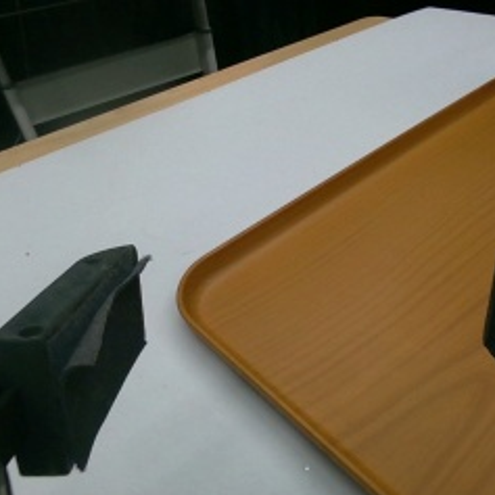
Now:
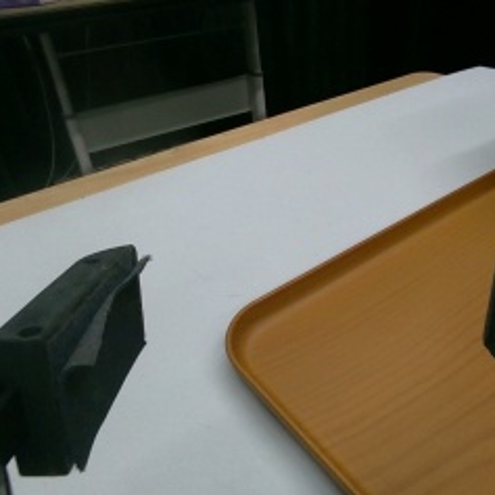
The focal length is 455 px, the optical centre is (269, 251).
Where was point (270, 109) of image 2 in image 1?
[221, 64]
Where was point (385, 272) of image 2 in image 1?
[339, 217]
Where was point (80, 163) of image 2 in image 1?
[24, 136]
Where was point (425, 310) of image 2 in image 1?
[380, 251]
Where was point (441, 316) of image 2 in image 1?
[396, 255]
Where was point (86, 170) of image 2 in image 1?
[33, 143]
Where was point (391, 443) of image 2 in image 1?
[350, 384]
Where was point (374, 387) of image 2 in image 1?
[332, 330]
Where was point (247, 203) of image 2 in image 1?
[195, 158]
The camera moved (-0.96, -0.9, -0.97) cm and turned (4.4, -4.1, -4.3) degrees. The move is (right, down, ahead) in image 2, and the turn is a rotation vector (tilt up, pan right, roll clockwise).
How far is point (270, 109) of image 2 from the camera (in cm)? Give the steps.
In image 1: (221, 64)
Lens distortion: small
Without the rotation = (221, 64) rotated by (-4.4, 4.1, 4.3) degrees = (267, 103)
Parallax in y = 103 - 109 = -6 px, too small to triangulate
Depth: about 174.1 cm
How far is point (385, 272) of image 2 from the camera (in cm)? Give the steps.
In image 1: (339, 217)
Lens distortion: small
Without the rotation = (339, 217) rotated by (-4.4, 4.1, 4.3) degrees = (374, 258)
Parallax in y = 258 - 272 = -14 px
Pixels from centre = 258 - 251 = 7 px
Depth = (focal length * move down - pixels from centre * move ahead) / parallax = (455 * (-0.9) - 7 * (-0.97)) / (-14) = (-409.5 - (-6.79)) / (-14) = -402.71 / (-14) = 28.8 cm
